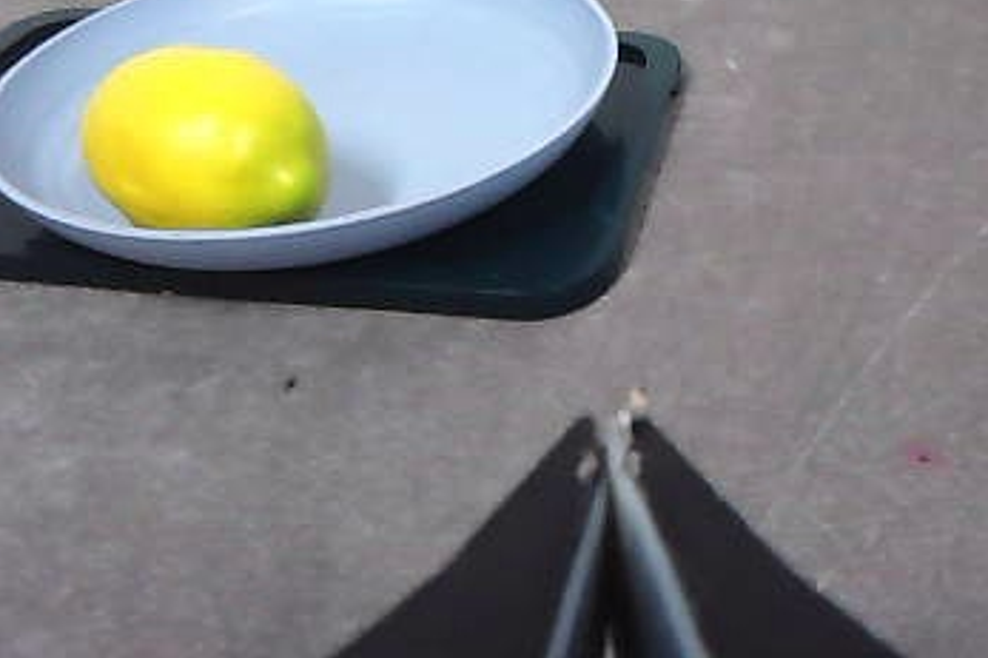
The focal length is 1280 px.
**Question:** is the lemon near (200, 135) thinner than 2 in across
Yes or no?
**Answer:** no

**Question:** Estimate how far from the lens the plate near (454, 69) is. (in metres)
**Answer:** ~0.453 m

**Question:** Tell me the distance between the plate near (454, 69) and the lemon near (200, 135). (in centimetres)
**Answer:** ~13.0 cm

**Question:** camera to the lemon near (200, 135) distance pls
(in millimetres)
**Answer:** ~337 mm

